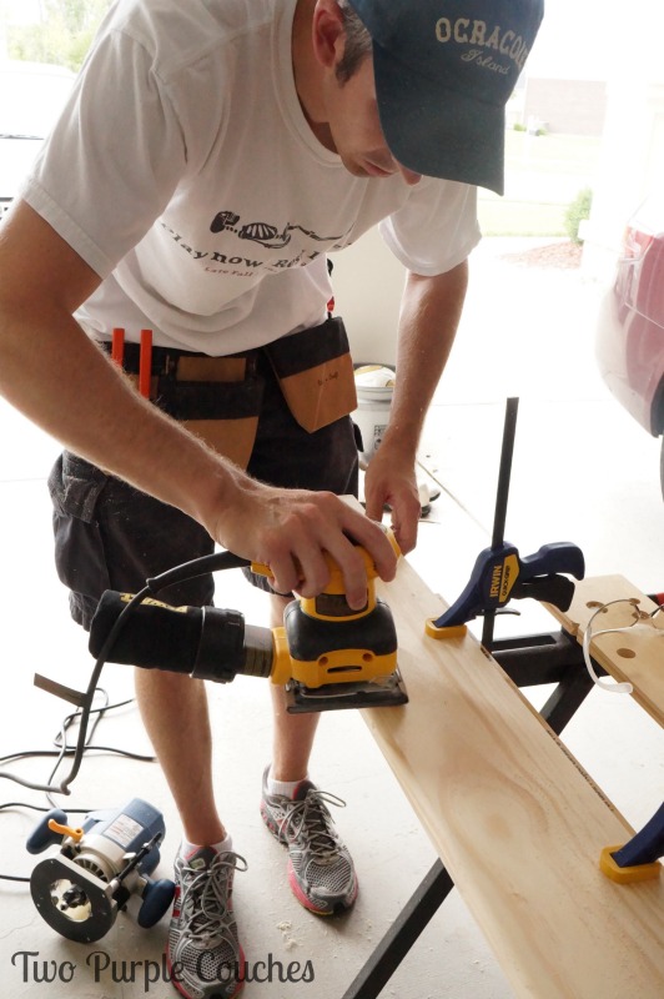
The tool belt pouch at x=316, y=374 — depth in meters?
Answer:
1.69 meters.
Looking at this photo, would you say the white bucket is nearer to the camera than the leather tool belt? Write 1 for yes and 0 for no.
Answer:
0
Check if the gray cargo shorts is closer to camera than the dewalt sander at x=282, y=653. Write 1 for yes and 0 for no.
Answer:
0
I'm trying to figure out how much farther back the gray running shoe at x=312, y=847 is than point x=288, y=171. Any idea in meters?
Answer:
0.37 meters.
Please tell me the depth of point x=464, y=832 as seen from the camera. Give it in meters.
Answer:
1.32 meters.
